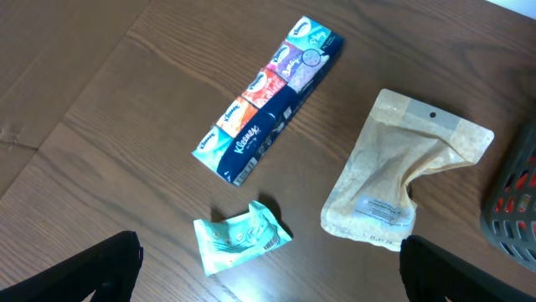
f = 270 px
Question: Which edge of the image, left or right, should be trimmed inward to remove the teal packet at pixel column 235, row 239 while keeping the beige pouch at pixel column 417, row 141?
a: left
b: right
Answer: a

Question: If the gripper is at the image centre, which way, right or left, must it move in the image to get away from the beige pouch at pixel column 417, row 141?
a: left
b: right
Answer: a

